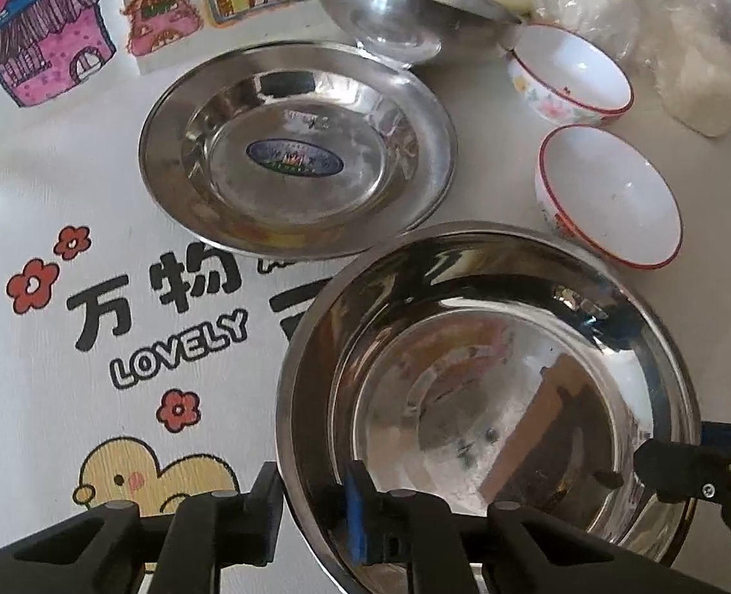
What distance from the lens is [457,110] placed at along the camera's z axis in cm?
28.4

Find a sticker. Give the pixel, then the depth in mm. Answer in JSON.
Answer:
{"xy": [297, 153], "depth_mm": 254}

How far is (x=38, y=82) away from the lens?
0.234 meters

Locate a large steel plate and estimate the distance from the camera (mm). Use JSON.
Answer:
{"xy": [503, 379], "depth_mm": 187}

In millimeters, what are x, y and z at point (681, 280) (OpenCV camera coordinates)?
(197, -16, 252)

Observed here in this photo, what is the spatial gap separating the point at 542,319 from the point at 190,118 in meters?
0.204

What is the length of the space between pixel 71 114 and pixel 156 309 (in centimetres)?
16.5

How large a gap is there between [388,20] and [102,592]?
0.261 meters

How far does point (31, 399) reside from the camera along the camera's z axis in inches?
7.16

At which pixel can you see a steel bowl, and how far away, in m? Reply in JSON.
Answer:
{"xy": [393, 5], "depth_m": 0.213}

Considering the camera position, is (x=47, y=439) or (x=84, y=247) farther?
(x=84, y=247)

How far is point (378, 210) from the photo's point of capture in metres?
0.237

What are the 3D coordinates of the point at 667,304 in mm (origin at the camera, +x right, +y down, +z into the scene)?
(178, -1, 242)

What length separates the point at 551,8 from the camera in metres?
0.286

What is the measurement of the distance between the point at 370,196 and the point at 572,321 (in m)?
0.118

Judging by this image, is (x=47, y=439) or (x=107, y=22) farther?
(x=107, y=22)

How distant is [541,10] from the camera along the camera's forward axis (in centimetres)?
29.8

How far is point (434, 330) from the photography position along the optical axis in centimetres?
18.7

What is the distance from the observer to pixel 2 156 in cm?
23.8
